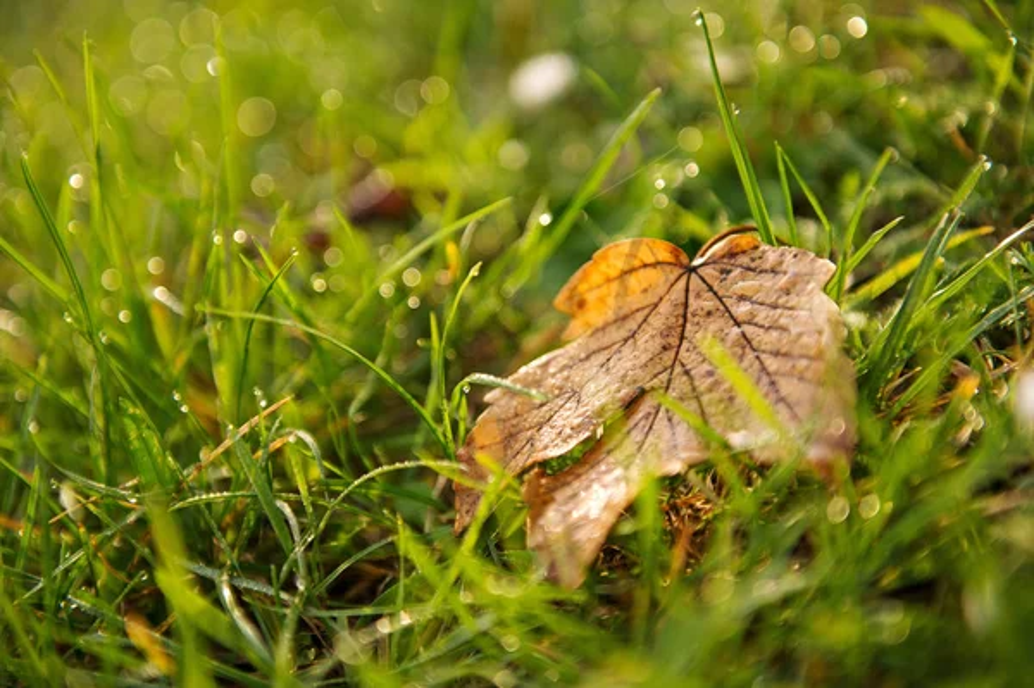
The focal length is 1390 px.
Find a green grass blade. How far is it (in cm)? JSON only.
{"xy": [352, 354], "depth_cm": 22.3}
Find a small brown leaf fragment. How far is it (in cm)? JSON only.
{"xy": [666, 359], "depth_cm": 21.9}
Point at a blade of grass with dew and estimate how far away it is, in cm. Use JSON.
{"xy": [87, 321], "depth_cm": 23.5}
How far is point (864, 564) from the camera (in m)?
0.19
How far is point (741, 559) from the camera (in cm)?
20.1
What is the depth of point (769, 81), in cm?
29.7
